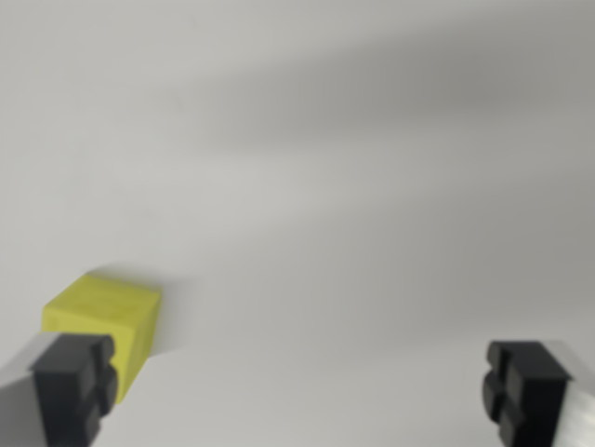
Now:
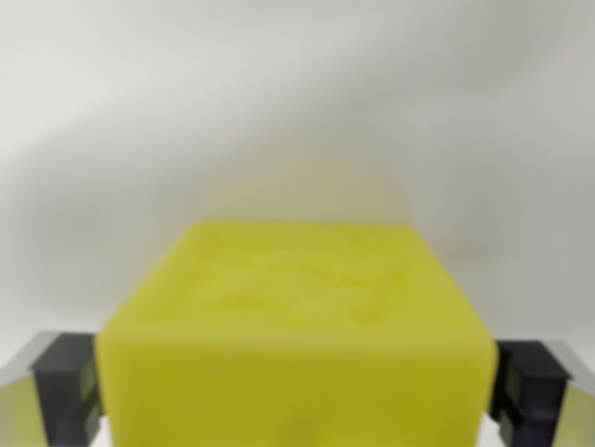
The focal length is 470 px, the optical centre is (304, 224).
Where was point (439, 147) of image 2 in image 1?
[170, 270]
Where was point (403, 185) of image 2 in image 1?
[158, 279]
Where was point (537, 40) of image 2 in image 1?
[203, 246]
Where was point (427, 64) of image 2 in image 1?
[169, 245]
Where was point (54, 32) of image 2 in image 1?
[50, 209]
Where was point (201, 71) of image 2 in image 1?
[96, 230]
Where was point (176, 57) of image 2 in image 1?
[88, 225]
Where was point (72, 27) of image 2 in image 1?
[56, 209]
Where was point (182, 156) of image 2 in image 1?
[84, 254]
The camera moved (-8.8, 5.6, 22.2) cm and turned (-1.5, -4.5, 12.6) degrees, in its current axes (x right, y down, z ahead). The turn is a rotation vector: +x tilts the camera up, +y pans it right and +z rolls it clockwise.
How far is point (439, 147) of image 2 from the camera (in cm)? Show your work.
Match in image 1: (170, 270)
Lens distortion: small
Corrected for the turn = (170, 270) rotated by (1.5, 4.5, -12.6) degrees = (221, 281)
Parallax in x = 221 - 439 = -218 px
Pixels from centre = 221 - 304 = -83 px
Depth = (focal length * move right - pixels from centre * move ahead) / parallax = (470 * (-8.8) - (-83) * 22.2) / (-218) = (-4136 - (-1842.6)) / (-218) = -2293.4 / (-218) = 10.5 cm
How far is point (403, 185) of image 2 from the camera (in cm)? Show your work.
Match in image 1: (158, 279)
Lens distortion: small
Corrected for the turn = (158, 279) rotated by (1.5, 4.5, -12.6) degrees = (211, 291)
Parallax in x = 211 - 403 = -192 px
Pixels from centre = 211 - 304 = -93 px
Depth = (focal length * move right - pixels from centre * move ahead) / parallax = (470 * (-8.8) - (-93) * 22.2) / (-192) = (-4136 - (-2064.6)) / (-192) = -2071.4 / (-192) = 10.8 cm
